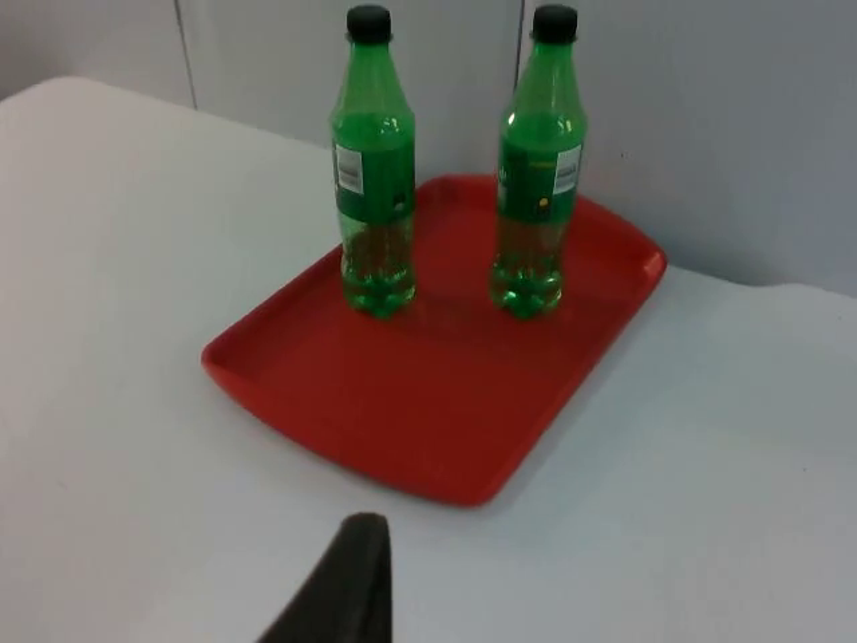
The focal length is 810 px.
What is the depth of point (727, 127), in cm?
66.7
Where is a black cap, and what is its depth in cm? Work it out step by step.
Position in the image: (555, 20)
Endpoints: (533, 24), (576, 24)
Span in the image = 576 - 533 = 43 px
Physical span ≈ 2.8 cm
Distance from the camera = focal length * physical span / span in the image = 810 * 2.8 / 43 = 52.7 cm
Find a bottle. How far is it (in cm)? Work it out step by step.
Position in the image: (542, 133)
Endpoints: (500, 155), (579, 167)
Span in the image = sqrt((579 - 500)^2 + (167 - 155)^2) = 80 px
Physical span ≈ 5.8 cm
Distance from the camera = focal length * physical span / span in the image = 810 * 5.8 / 80 = 58.7 cm
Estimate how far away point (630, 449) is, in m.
0.575
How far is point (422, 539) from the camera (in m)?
0.517
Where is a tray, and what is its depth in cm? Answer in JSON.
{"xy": [430, 401], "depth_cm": 60.5}
